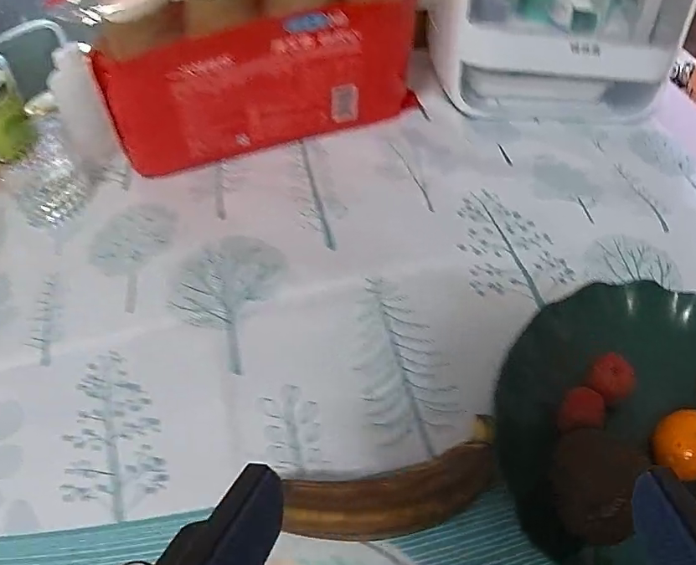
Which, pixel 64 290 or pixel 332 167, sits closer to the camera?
pixel 64 290

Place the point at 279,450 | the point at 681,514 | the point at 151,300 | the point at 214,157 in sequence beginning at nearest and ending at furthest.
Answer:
the point at 681,514 → the point at 279,450 → the point at 151,300 → the point at 214,157

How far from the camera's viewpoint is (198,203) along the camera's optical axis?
45.3cm

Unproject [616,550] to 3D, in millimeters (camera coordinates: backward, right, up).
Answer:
(-235, 148, -153)

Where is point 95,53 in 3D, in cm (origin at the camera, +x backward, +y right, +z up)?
(-36.3, -21.7, 19.0)

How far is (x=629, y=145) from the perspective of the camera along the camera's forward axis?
0.49 metres

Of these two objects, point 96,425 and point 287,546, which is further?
point 96,425

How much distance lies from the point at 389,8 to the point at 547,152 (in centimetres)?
21.2

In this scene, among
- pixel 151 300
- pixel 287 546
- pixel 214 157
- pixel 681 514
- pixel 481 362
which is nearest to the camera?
pixel 681 514

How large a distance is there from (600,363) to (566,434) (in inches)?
2.40

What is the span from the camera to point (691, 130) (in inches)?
20.16

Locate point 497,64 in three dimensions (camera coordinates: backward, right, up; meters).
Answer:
(-0.441, 0.131, 0.209)

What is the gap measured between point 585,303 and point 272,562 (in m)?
0.27

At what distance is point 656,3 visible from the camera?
0.40m

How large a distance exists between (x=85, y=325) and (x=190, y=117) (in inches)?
7.69

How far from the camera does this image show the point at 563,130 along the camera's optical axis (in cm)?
50.0

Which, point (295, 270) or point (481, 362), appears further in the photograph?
point (295, 270)

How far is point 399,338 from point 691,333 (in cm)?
22.0

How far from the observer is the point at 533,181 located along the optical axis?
0.45 meters

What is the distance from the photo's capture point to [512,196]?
43.6 centimetres

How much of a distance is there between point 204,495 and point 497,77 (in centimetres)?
45.3

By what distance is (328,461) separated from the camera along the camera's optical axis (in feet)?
0.99

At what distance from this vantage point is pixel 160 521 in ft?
0.93
